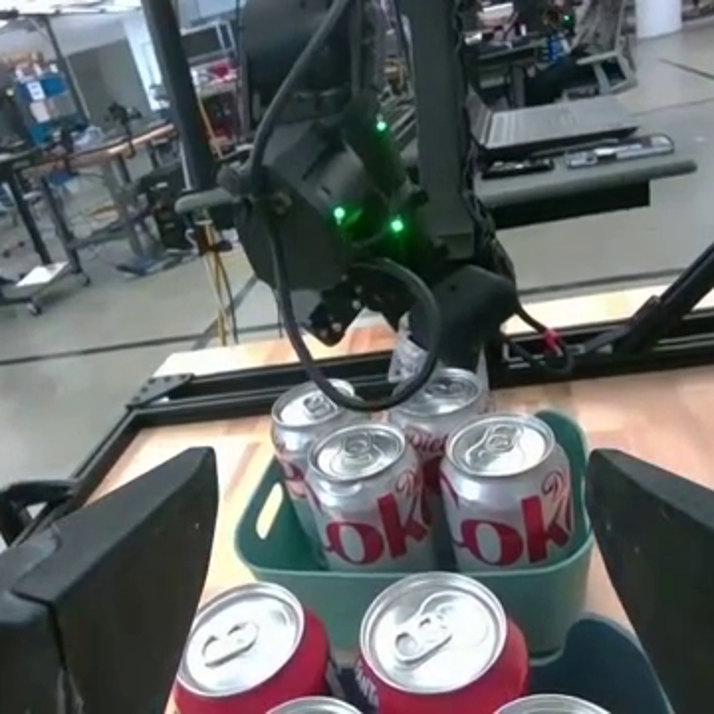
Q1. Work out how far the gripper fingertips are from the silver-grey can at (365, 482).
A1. About 22.0 cm.

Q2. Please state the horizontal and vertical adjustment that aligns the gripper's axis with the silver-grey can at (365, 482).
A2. 0.1 cm to the left, 11.3 cm down.

